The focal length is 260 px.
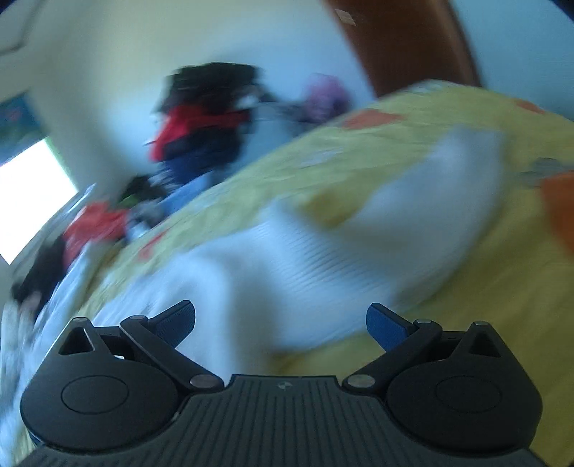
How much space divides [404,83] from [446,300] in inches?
87.74

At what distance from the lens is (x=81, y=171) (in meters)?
2.132

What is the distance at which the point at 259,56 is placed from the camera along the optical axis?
1772mm

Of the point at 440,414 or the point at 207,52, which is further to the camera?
the point at 207,52

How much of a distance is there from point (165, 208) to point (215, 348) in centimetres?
81.1

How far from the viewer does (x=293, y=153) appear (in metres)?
0.556

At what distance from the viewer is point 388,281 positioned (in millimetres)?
186

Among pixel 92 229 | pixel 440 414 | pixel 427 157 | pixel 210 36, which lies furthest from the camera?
pixel 210 36

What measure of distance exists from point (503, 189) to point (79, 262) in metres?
0.977

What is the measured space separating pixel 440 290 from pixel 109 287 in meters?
0.659

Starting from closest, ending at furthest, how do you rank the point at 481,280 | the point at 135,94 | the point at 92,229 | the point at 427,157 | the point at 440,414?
the point at 440,414, the point at 481,280, the point at 427,157, the point at 92,229, the point at 135,94

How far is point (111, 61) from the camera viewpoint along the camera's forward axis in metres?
1.772

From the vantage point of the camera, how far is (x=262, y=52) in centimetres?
175.0

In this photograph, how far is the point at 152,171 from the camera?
2506 mm

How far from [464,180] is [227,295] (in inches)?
10.78

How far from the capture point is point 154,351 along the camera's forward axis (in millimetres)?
68

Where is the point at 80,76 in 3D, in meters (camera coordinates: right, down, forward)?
(-2.151, -1.735, 1.846)

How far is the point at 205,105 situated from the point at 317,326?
1.777 m

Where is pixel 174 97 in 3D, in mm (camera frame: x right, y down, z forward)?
(-733, -969, 1549)

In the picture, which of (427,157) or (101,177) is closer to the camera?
(427,157)

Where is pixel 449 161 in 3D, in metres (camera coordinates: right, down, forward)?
(0.195, -0.090, 0.258)

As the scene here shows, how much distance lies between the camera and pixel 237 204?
49.3cm
